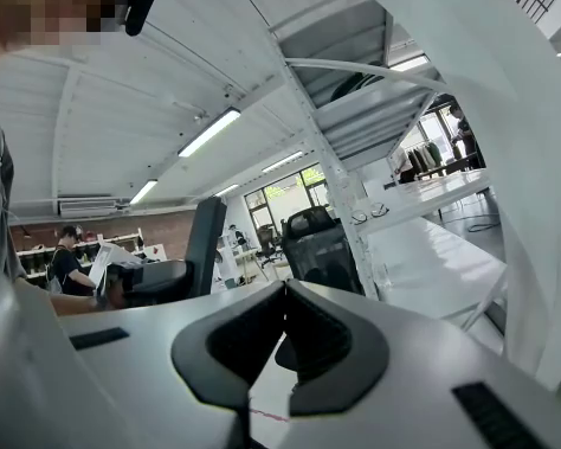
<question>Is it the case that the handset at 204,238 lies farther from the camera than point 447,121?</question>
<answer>No.</answer>
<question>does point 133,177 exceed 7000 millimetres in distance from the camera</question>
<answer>No.</answer>
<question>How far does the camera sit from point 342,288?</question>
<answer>~111.6 centimetres.</answer>
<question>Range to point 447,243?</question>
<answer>~86.5 centimetres.</answer>
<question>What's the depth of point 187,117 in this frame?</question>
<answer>~216.4 centimetres.</answer>
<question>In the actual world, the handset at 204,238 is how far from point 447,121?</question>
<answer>~653.8 centimetres.</answer>
